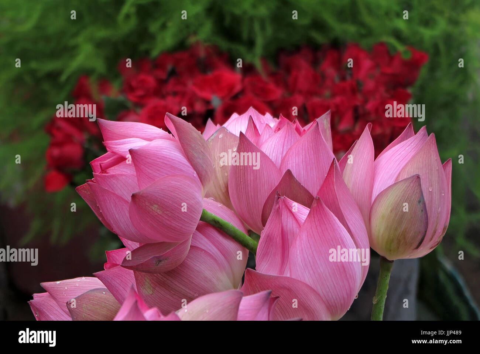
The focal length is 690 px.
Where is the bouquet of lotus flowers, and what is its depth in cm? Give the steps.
Position in the image: (251, 212)
Opposite edges: (30, 301), (450, 192)
Apparent size = sqrt((450 - 30)**2 + (301 - 192)**2) = 434 px
Real size ~ 28.6 cm
Distance from the camera = focal length * real size / apparent size = 690 * 28.6 / 434 = 45.5 cm
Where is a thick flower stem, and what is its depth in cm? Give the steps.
Position in the image: (381, 289)
Opposite edges: (376, 320), (387, 259)
Apparent size = sqrt((387 - 376)**2 + (320 - 259)**2) = 62 px
Real size ~ 4.4 cm
Distance from the camera = focal length * real size / apparent size = 690 * 4.4 / 62 = 49.0 cm
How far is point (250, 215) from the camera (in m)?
0.487
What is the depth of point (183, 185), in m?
0.429
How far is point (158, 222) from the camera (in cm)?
42.3
